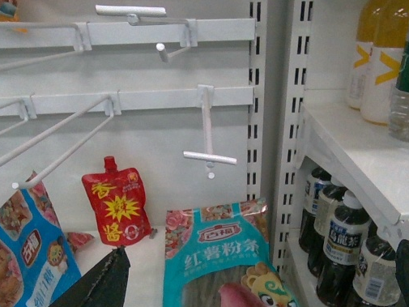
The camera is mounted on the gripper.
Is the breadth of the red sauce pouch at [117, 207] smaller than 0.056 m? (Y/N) N
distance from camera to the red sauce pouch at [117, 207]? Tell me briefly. About 0.579 m from the camera.
